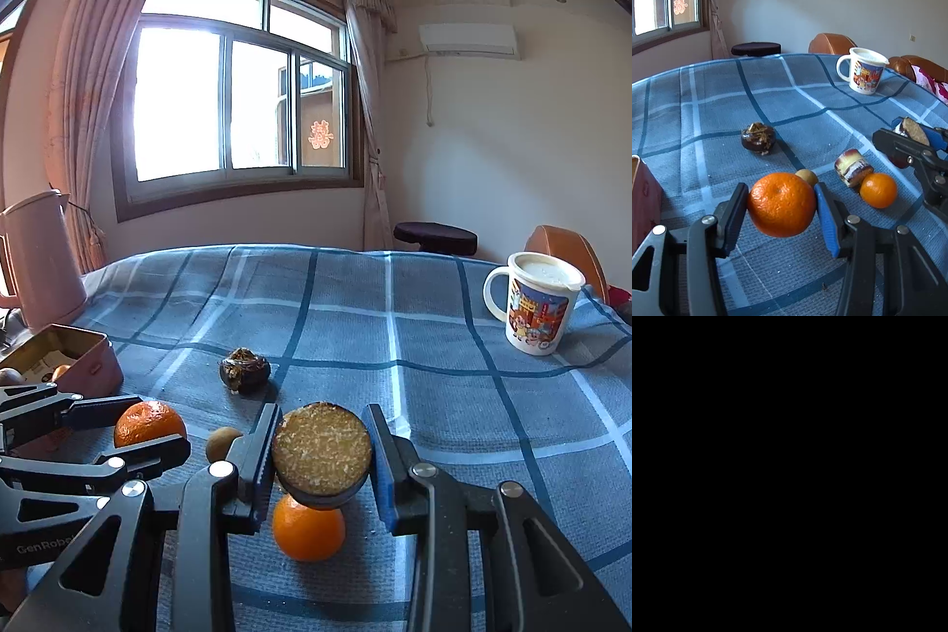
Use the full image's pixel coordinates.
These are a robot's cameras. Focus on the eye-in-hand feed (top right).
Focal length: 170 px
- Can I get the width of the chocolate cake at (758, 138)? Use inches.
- approx. 1.6in
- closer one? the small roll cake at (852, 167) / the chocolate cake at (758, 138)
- the small roll cake
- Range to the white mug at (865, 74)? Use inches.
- approx. 13.2in
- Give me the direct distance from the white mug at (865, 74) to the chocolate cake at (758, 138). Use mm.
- approx. 301mm
